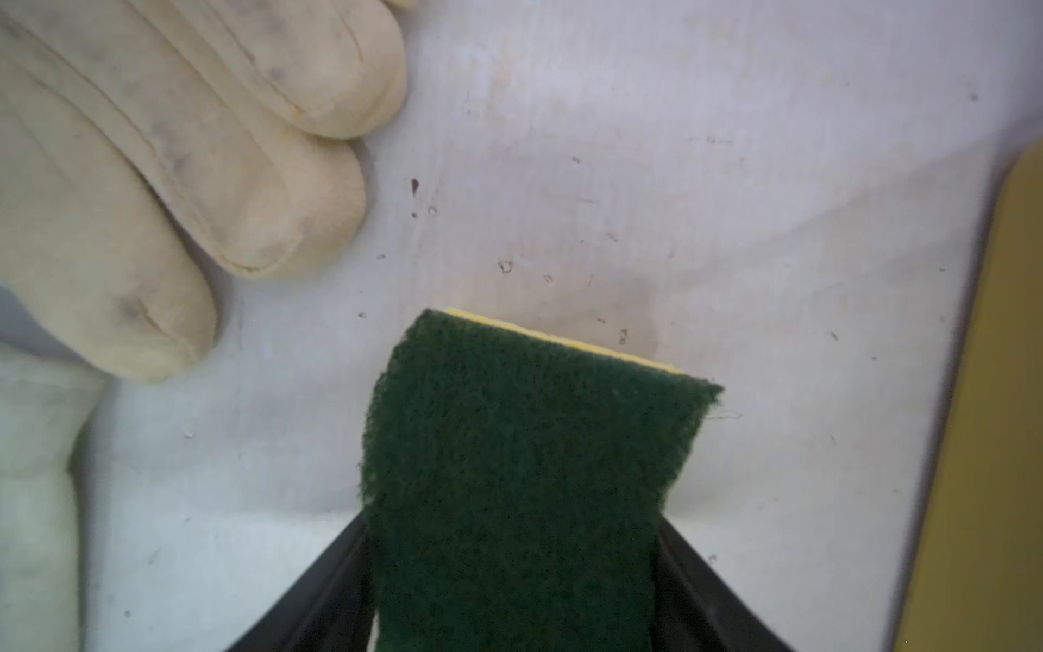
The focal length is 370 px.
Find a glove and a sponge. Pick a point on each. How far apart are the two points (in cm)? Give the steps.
Glove: at (190, 100), depth ≈ 8.4 cm
Sponge: at (527, 440), depth ≈ 7.5 cm
Offset in the image plane ≈ 10.4 cm
Depth offset = 8.4 - 7.5 = 0.9 cm
Total distance = √(offset in the image plane² + depth offset²) = √(10.4² + 0.9²) = 10.4 cm
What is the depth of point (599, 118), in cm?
9.6
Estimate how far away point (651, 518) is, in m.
0.075
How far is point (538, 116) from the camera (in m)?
0.095
